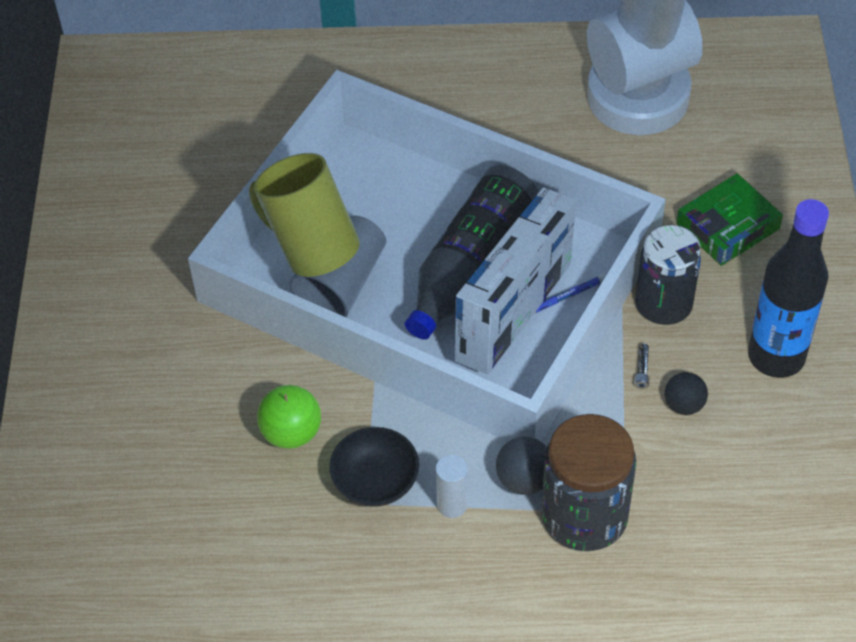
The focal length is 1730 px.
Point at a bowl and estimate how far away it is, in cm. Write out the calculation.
Location: (374, 466)
Endpoints: (344, 496), (404, 436)
Apparent span = √((404 - 344)² + (496 - 436)²) = 85 px
Real span ≈ 8.4 cm
Depth = focal length · real span / apparent span = 1730 · 8.4 / 85 = 171.0 cm
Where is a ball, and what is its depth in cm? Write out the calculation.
Location: (522, 465)
Endpoints: (517, 493), (523, 436)
Apparent span = √((523 - 517)² + (493 - 436)²) = 57 px
Real span ≈ 5.5 cm
Depth = focal length · real span / apparent span = 1730 · 5.5 / 57 = 166.9 cm
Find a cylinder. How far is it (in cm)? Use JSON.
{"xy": [451, 486], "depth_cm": 162.8}
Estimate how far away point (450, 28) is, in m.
2.065
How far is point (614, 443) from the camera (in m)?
1.576
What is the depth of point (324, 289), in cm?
182.7
